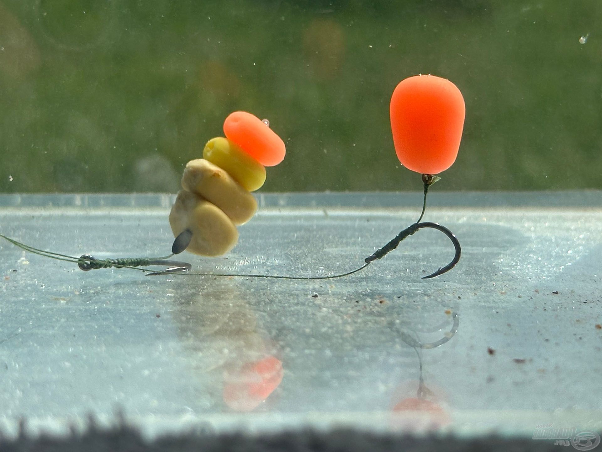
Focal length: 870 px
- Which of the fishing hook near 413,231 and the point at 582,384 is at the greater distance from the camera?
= fishing hook near 413,231
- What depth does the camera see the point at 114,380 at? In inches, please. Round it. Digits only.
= 4
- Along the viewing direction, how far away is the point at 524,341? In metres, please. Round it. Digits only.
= 0.10
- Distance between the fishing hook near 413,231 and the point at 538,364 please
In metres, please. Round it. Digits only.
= 0.03
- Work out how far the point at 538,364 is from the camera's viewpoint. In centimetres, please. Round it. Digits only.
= 9
